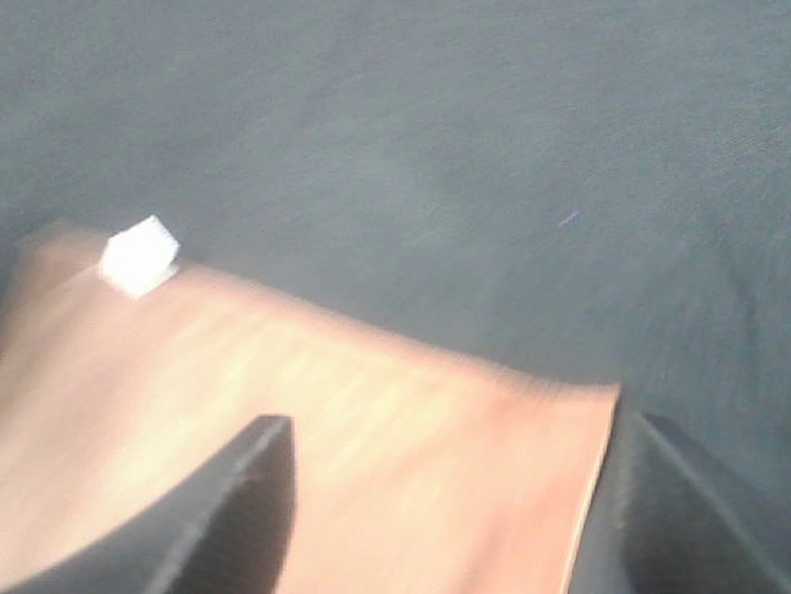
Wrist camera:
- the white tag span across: 0.04 meters
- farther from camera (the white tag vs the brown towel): the white tag
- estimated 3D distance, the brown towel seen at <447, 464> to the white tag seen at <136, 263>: 0.22 meters
